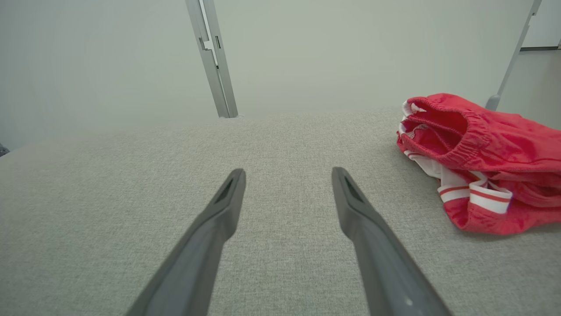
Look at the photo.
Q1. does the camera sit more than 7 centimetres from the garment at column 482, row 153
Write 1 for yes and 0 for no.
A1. 1

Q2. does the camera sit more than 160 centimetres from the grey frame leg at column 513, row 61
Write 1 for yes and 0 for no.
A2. 0

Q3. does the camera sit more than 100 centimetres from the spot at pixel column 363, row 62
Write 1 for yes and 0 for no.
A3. 0

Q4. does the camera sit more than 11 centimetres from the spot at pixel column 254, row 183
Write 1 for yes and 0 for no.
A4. 1

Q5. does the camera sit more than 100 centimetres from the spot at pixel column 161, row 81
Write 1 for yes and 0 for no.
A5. 0

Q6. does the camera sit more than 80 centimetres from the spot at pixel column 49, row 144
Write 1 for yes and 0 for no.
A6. 0

